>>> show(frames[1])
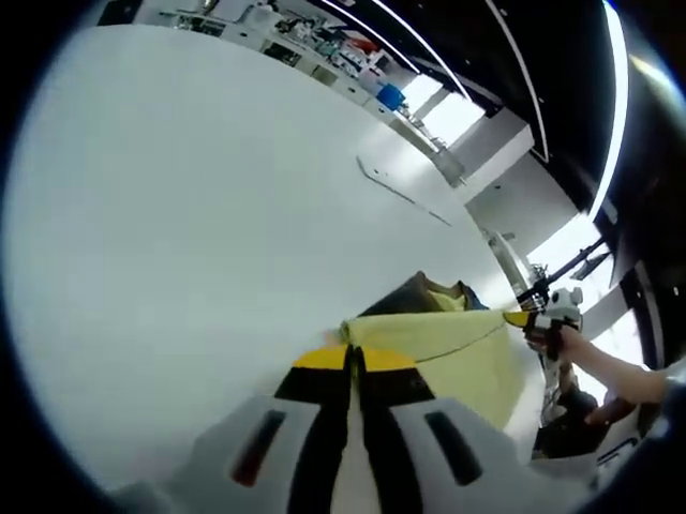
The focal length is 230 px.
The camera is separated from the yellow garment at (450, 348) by 192 mm.
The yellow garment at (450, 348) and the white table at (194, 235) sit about 233 mm from each other.
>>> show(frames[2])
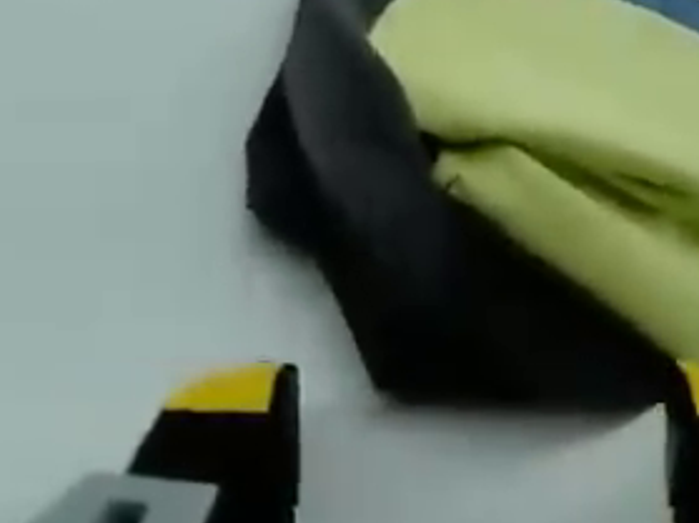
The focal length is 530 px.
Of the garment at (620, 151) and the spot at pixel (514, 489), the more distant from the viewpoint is the garment at (620, 151).
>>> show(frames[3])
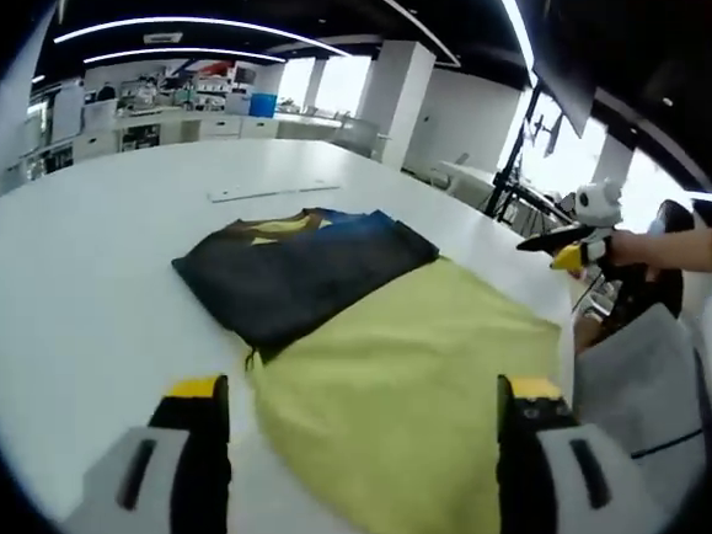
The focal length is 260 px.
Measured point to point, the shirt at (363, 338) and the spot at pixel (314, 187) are 405 mm apart.
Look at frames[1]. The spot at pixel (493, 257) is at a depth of 741 mm.
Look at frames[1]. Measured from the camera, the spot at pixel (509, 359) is 306 mm away.
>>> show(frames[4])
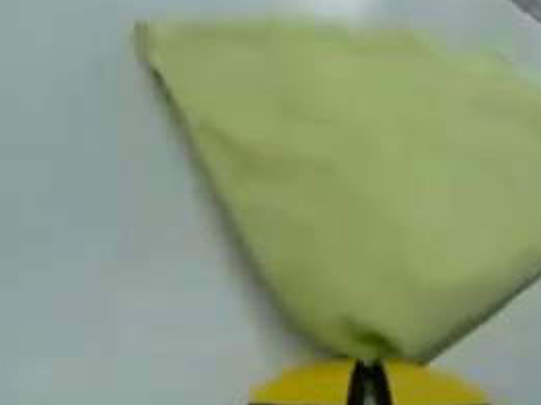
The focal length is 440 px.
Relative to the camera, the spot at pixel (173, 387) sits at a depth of 115 mm.
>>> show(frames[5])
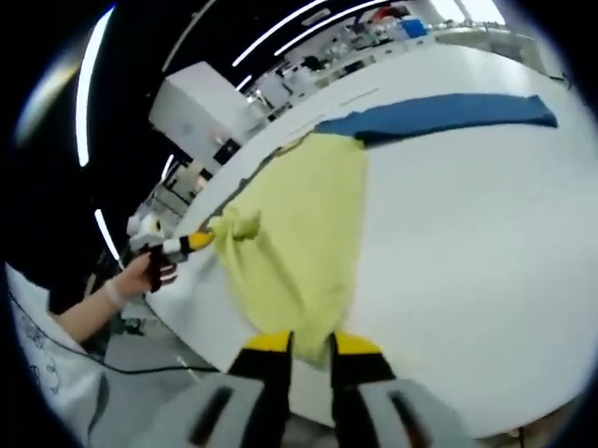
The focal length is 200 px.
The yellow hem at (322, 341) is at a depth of 113 mm.
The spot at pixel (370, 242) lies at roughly 148 mm from the camera.
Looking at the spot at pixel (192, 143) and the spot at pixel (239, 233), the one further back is the spot at pixel (192, 143).
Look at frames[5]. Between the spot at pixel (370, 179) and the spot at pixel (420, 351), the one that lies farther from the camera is the spot at pixel (370, 179).
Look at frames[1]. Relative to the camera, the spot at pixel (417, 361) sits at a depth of 147 mm.
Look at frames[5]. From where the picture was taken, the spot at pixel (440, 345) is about 77 mm away.
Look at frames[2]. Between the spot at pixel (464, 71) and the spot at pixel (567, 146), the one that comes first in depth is the spot at pixel (567, 146).
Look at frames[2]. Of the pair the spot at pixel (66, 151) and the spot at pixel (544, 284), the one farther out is the spot at pixel (66, 151).
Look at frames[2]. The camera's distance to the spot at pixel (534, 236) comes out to 178 mm.
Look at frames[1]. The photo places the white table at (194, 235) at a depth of 110 mm.
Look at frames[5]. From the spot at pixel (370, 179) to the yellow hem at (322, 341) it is 156 mm.
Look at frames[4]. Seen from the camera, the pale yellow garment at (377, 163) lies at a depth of 191 mm.
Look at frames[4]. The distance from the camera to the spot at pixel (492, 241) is 182 mm.
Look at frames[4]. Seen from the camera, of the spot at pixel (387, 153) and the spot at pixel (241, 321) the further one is the spot at pixel (387, 153).
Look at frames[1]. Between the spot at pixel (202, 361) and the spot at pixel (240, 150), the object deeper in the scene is the spot at pixel (240, 150).
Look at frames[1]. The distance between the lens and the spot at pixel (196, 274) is 100 mm.
